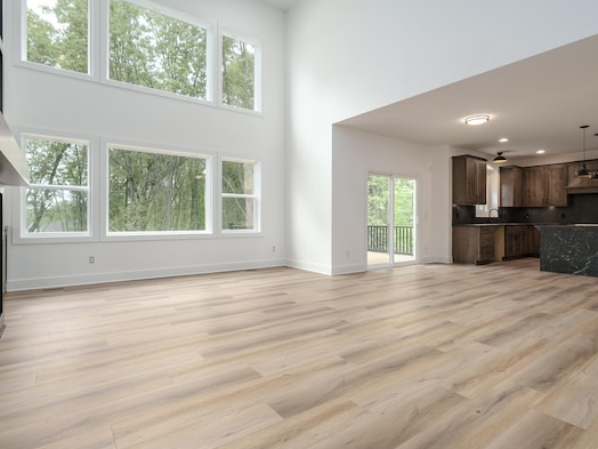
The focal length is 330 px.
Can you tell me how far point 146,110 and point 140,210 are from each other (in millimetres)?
1631

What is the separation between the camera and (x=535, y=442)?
1.55 m

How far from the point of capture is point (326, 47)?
5992 mm

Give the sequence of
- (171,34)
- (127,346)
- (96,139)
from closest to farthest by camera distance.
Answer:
(127,346) < (96,139) < (171,34)

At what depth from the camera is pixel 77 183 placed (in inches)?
187

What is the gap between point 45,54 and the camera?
4.54m

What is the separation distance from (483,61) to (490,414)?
12.1 feet

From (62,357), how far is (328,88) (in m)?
5.41

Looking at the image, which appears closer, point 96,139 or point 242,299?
point 242,299

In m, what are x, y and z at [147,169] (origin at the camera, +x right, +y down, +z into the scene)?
(-2.51, -0.91, 5.40)

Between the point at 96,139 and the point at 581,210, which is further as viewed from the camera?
the point at 581,210

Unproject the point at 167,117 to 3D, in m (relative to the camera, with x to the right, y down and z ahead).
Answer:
(-2.22, -1.80, 5.47)

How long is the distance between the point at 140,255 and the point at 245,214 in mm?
2072

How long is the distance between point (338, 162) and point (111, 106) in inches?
149

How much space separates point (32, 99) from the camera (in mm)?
4333

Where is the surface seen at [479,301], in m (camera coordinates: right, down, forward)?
(2.16, 0.92, 4.15)

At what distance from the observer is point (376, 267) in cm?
664

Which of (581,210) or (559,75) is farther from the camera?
(581,210)

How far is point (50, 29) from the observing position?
4.61 m

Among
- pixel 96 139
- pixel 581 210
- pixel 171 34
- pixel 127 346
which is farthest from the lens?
pixel 581 210

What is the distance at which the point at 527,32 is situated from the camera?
11.7ft

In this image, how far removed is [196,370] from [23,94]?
15.0 ft

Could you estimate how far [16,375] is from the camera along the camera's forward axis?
6.67 ft
